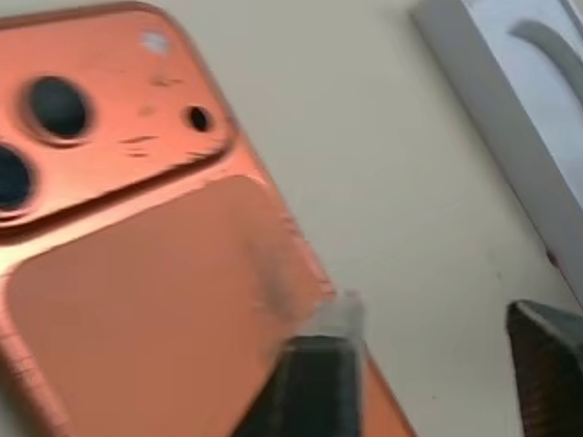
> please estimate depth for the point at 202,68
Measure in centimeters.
17.3 centimeters
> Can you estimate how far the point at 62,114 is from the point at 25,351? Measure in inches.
1.9 inches
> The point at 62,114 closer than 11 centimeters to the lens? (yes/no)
No
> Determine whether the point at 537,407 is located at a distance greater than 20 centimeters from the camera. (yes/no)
No
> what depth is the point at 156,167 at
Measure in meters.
0.157 meters
